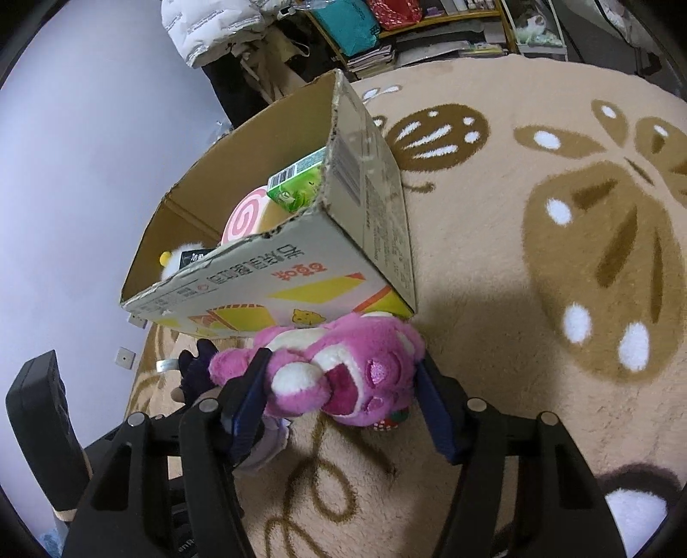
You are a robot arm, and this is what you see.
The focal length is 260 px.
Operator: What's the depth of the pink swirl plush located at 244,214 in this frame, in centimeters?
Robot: about 22 centimeters
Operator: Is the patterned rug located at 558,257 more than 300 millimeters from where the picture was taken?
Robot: no
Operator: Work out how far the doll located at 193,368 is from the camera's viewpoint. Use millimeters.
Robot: about 175 millimeters
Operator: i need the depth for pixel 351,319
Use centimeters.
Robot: about 12 centimeters
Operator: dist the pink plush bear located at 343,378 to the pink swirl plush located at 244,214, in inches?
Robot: about 7 inches
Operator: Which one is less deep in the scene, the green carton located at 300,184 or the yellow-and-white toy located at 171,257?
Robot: the green carton
